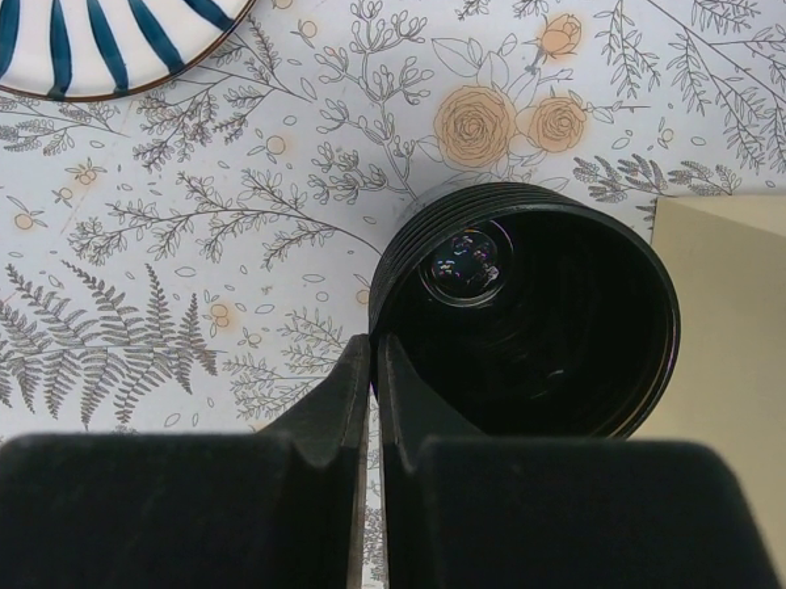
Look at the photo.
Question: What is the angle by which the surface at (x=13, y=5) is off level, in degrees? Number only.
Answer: 2

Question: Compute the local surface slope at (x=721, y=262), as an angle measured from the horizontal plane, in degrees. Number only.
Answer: 88

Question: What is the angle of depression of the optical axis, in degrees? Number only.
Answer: 69

